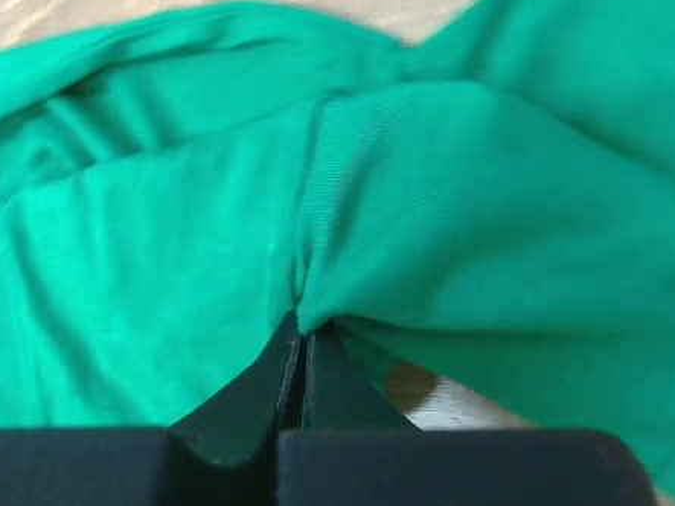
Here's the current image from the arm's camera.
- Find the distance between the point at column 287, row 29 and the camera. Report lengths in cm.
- 16.5 cm
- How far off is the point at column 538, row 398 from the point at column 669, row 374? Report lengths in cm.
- 2.7 cm
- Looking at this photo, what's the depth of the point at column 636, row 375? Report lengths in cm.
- 12.8 cm
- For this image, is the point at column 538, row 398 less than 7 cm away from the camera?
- Nope
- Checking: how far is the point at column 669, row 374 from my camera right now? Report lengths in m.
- 0.126 m
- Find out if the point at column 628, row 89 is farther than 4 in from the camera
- Yep
